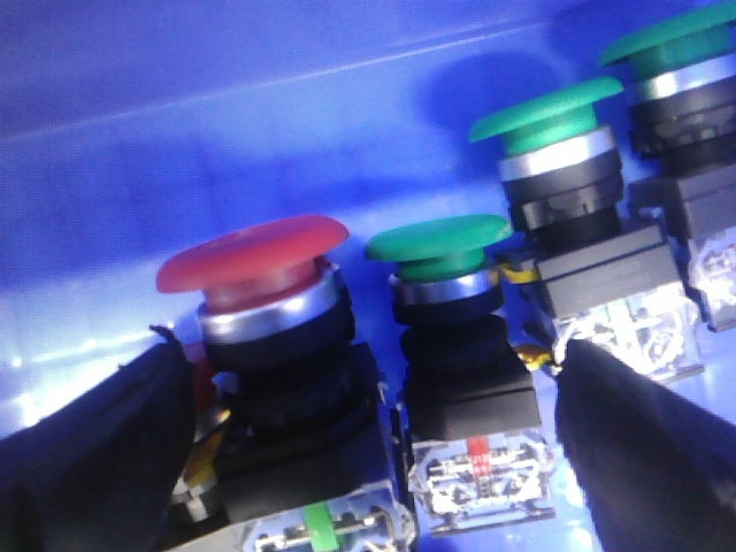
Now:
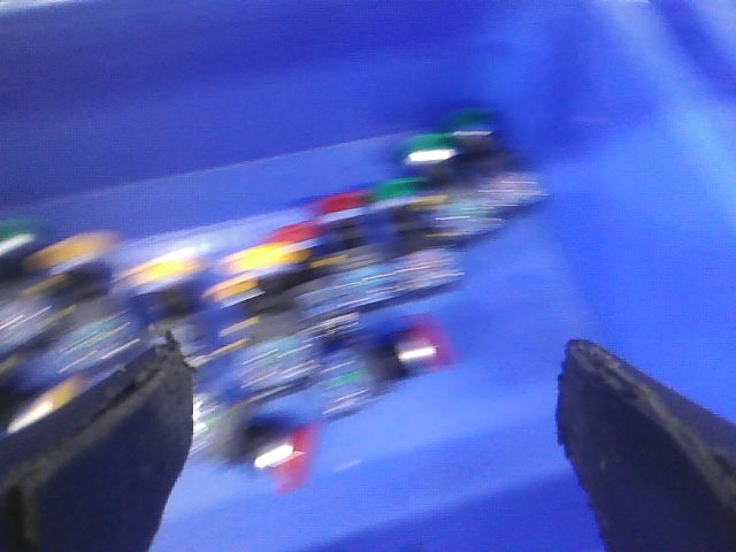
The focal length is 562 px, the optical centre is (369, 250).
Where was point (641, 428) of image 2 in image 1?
on the gripper
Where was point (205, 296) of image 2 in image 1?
out of view
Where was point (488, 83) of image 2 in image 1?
out of view
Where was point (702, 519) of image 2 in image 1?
on the gripper
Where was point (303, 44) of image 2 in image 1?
out of view
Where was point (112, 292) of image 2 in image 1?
out of view
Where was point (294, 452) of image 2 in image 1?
out of view
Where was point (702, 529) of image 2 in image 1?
on the gripper
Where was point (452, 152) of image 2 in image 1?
[596, 143]
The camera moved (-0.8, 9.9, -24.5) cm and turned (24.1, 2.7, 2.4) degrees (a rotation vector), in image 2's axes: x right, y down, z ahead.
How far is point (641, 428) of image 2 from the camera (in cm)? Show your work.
Same point in image 1: it moves with the camera, so can't triangulate
Depth ≈ 8.0 cm
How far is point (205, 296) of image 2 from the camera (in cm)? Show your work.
Same point in image 1: out of view, so can't triangulate
Depth ≈ 35.8 cm
